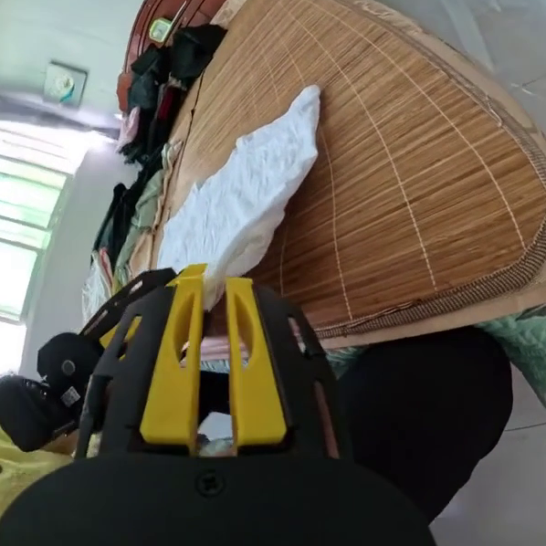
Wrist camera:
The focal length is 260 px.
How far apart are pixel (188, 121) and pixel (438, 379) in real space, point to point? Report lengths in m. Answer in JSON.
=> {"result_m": 1.48}
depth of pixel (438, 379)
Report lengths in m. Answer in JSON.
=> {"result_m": 0.18}
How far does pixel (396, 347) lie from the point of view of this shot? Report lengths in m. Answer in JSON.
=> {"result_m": 0.22}
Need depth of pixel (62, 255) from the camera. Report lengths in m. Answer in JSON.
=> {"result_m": 2.07}
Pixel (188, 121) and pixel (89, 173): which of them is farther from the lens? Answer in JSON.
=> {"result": "pixel (89, 173)"}
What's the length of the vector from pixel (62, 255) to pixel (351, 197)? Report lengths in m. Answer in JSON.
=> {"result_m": 2.87}
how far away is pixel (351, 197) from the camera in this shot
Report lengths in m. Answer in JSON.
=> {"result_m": 0.29}
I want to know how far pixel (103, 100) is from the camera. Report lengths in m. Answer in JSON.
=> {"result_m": 2.21}
